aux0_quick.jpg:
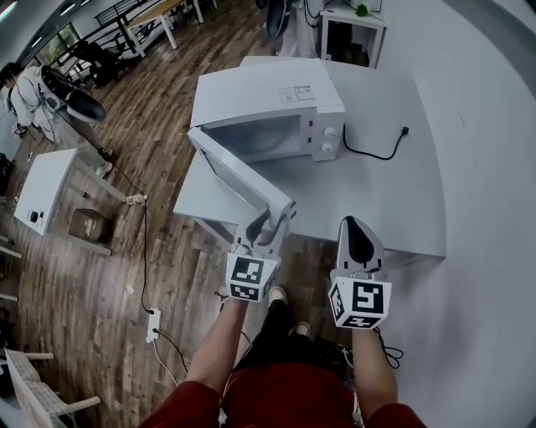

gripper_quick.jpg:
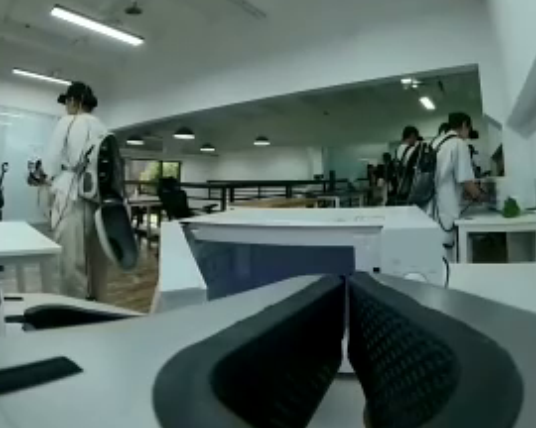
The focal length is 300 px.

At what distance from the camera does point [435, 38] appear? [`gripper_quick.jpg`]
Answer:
Approximately 2.24 metres.
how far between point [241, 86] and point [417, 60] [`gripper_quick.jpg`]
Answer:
Approximately 2.42 metres.
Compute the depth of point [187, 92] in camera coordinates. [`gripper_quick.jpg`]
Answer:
Approximately 4.66 metres.
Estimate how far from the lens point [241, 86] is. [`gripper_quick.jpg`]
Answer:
Approximately 3.94 metres.
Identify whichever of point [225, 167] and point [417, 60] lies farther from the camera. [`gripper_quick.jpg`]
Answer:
Point [225, 167].
